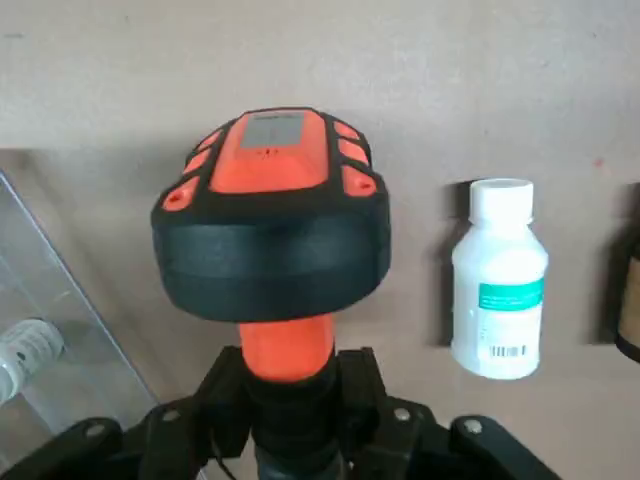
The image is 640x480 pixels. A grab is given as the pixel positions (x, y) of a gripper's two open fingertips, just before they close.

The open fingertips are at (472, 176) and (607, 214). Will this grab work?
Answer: No

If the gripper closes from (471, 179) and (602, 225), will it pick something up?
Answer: No

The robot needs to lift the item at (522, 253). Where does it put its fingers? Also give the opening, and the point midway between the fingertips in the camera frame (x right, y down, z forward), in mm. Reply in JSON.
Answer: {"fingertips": [[408, 269], [565, 256]], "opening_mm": 87, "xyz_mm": [90, 10, 212]}

